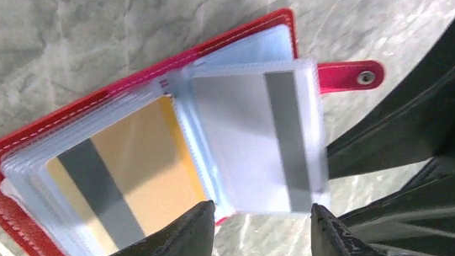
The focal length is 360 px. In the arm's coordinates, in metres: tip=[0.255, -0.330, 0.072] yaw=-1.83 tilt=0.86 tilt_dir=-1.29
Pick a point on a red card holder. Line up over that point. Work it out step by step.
Red card holder: at (40, 247)
Spot straight below the gripper: (198, 170)
Gap right in the picture ≈ -0.070 m
Gap up in the picture ≈ -0.017 m
Picture right, in the arm's axes = (cos(yaw), sin(yaw)) = (cos(-1.83), sin(-1.83)) = (-0.256, -0.967)
Picture up, in the arm's axes = (-sin(yaw), cos(yaw)) = (0.967, -0.256)
Move = gap right * picture right + gap up * picture up = -0.070 * (-0.256, -0.967) + (-0.017) * (0.967, -0.256) = (0.001, 0.072) m
New position = tip + move = (0.255, -0.330) + (0.001, 0.072) = (0.256, -0.258) m
Distance to move = sqrt(0.001^2 + 0.072^2) = 0.072 m
Lined up already (within 0.02 m)? 0.072 >= 0.02, so no
